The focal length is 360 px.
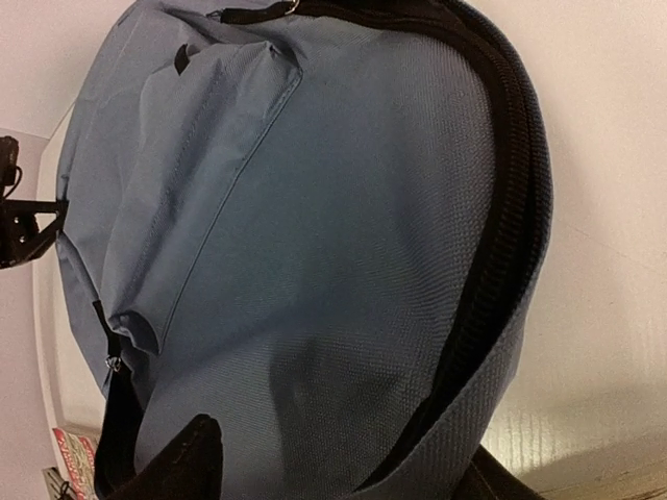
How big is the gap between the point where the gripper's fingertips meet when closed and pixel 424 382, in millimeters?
44

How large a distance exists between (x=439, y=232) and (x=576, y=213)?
0.215 ft

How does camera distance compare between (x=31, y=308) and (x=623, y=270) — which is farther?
(x=31, y=308)

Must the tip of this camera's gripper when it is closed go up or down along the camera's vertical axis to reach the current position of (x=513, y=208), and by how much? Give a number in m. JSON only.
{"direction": "up", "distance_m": 0.064}

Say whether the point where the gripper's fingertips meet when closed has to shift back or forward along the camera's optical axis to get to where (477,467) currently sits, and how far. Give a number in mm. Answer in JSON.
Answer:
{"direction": "back", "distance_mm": 32}

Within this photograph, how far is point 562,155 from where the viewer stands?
12.9 centimetres

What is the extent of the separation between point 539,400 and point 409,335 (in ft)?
0.225

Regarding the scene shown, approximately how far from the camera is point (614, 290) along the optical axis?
11.4 centimetres

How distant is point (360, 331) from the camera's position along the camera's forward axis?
146 millimetres

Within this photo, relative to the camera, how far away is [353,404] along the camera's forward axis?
14.2 cm

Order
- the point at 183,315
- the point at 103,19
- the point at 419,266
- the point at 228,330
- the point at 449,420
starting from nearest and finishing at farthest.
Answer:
the point at 449,420 < the point at 419,266 < the point at 228,330 < the point at 183,315 < the point at 103,19

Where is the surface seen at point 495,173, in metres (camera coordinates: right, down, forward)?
(0.054, -0.025, 0.104)

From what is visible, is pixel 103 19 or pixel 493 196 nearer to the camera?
pixel 493 196

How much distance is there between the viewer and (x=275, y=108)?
0.605 ft

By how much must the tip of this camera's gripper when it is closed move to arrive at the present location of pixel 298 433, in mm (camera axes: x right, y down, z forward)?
(-15, 34, 59)

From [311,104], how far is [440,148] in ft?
0.258

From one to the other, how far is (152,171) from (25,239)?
0.734 feet

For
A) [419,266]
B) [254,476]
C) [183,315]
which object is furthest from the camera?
[183,315]

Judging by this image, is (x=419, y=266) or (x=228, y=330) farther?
(x=228, y=330)

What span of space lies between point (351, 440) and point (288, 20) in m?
0.209

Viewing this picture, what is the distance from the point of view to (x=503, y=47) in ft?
0.342

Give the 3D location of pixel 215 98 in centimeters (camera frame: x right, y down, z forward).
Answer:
(-6.0, -8.3, 17.8)

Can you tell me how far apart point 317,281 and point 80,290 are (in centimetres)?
26.2

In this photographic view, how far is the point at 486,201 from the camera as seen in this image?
0.348 ft

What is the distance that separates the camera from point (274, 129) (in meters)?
0.187

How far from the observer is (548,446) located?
12.1 cm

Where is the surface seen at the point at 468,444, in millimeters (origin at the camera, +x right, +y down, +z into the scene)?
(32, 44, 70)
